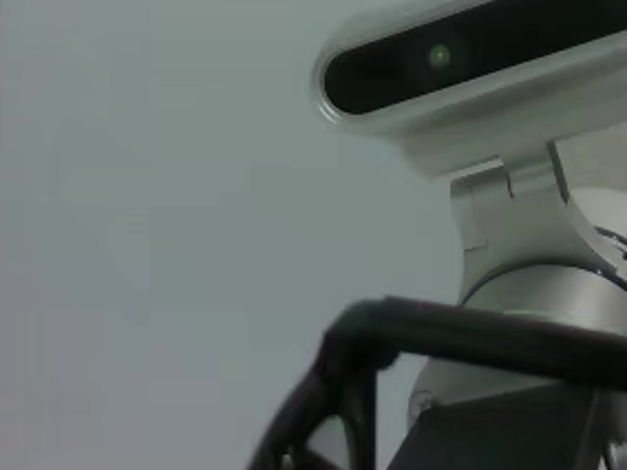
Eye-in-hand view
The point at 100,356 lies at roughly 82.7 cm from the camera.
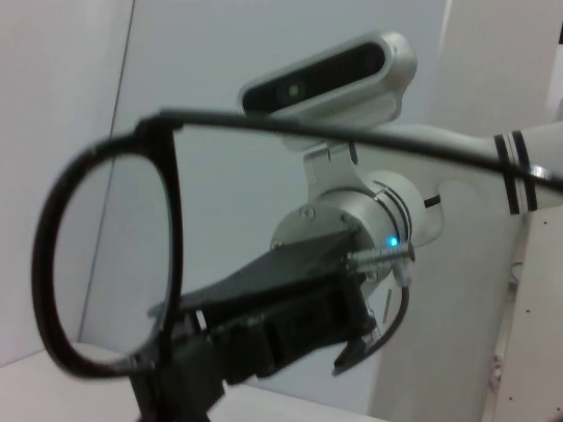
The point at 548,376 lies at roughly 181.7 cm from the camera.
